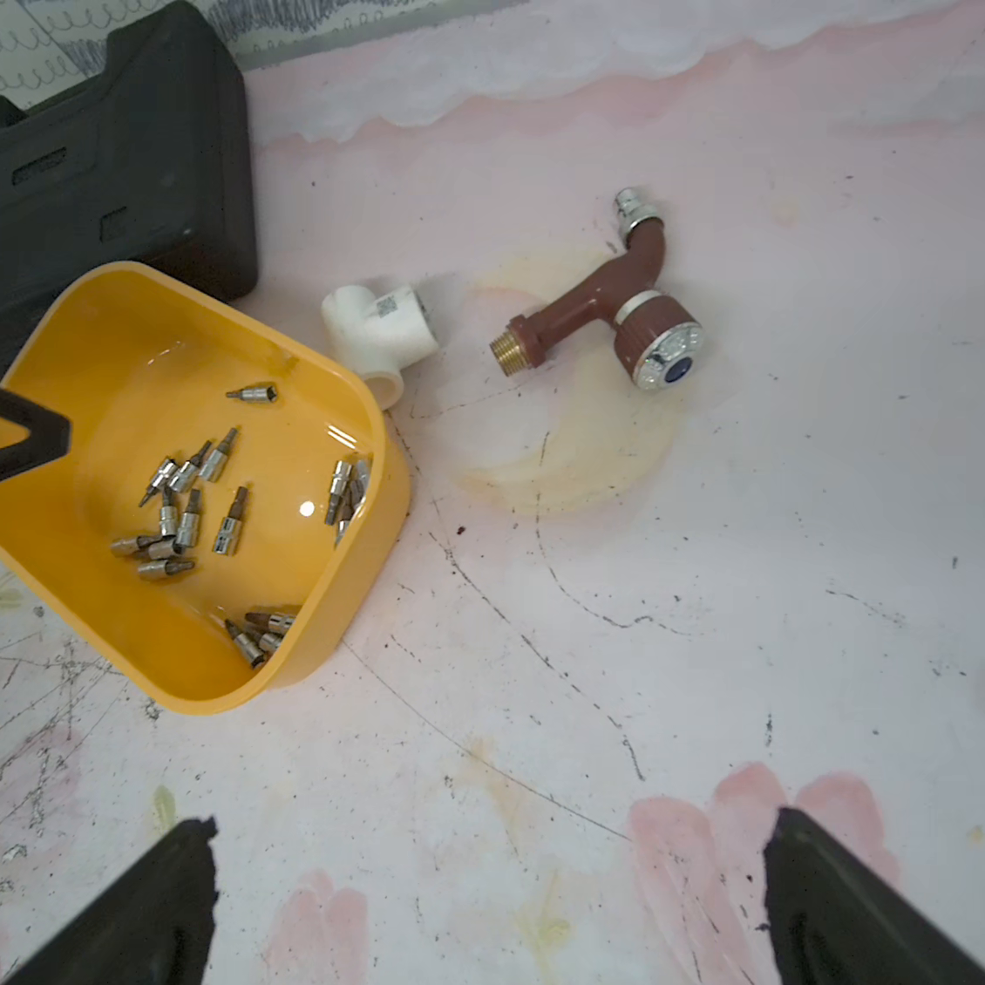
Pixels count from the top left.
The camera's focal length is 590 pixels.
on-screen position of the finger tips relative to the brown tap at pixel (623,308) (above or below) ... below
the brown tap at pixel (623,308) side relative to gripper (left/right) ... right
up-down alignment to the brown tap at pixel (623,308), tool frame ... 4.3 centimeters up
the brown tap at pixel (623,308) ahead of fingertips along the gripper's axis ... 23.4 centimeters
